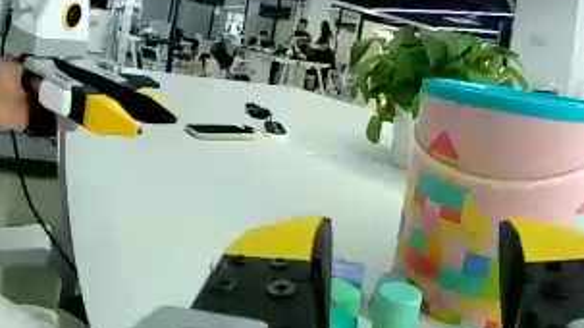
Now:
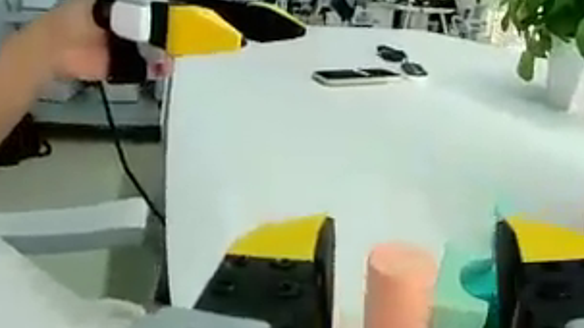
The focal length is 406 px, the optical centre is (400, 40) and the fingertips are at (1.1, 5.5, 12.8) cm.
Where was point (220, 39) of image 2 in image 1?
[123, 125]
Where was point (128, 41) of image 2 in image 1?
[50, 111]
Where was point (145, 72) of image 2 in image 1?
[56, 130]
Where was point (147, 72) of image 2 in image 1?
[57, 130]
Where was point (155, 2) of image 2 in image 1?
[74, 87]
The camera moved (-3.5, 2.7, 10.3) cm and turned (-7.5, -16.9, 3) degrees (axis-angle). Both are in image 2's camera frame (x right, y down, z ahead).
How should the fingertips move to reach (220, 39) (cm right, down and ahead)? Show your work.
Match in image 1: (123, 125)
Lens distortion: too large to triangulate
Depth by eye ≈ 20.2 cm
Right of the camera ≈ -9.6 cm
Down from the camera ≈ 0.0 cm
Offset = (right, down, depth) − fingertips = (-9.6, 0.0, 20.2) − (1.1, 5.5, 12.8) = (-10.7, -5.5, 7.4) cm
If I closed now, would that point be between the fingertips? no
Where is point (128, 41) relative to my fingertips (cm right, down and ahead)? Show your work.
Match in image 1: (50, 111)
Lens distortion: too large to triangulate
Depth by eye ≈ 24.2 cm
Right of the camera ≈ -19.4 cm
Down from the camera ≈ 0.1 cm
Offset = (right, down, depth) − fingertips = (-19.4, 0.1, 24.2) − (1.1, 5.5, 12.8) = (-20.5, -5.4, 11.4) cm
If I closed now, would that point be between the fingertips? no
